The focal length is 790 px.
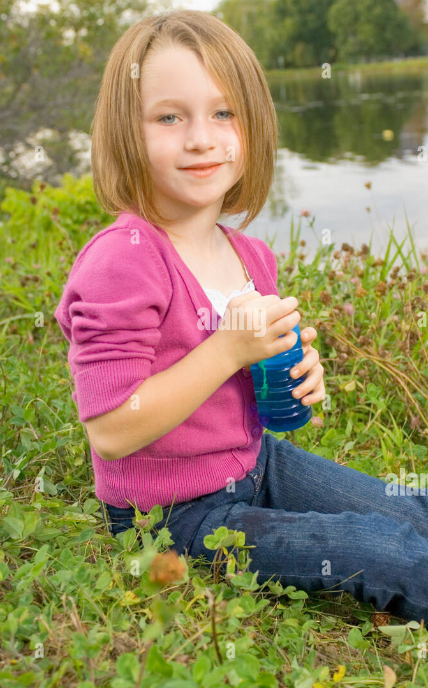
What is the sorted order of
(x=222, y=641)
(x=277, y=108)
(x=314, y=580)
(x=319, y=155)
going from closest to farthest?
(x=222, y=641) → (x=314, y=580) → (x=319, y=155) → (x=277, y=108)

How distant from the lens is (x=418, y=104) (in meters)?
6.73

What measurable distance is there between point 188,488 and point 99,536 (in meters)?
0.24

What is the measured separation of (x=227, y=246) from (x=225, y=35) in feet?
1.72

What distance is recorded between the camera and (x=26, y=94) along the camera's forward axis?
7.27 metres

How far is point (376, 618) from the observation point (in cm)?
178

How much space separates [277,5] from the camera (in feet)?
23.4

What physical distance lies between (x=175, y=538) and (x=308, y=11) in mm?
5944

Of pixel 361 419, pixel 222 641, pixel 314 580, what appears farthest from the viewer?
pixel 361 419

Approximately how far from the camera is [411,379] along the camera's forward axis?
257 cm

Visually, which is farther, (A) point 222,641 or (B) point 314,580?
(B) point 314,580

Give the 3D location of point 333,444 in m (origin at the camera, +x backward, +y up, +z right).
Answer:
(-2.46, -0.32, 0.37)

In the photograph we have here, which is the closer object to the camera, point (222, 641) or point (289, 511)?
point (222, 641)

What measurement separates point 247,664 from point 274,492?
0.70 metres

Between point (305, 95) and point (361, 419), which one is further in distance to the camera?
point (305, 95)

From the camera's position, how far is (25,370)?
2635 mm

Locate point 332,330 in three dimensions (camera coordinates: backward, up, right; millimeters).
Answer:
(-2625, 46, 393)

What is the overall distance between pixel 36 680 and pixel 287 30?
6.28m

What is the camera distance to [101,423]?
1583 millimetres

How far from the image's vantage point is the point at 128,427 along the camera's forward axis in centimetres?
158

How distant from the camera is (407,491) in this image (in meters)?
2.10

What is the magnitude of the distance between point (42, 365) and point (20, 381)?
0.37m

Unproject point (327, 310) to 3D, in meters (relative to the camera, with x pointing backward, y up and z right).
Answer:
(-2.58, 0.11, 0.37)
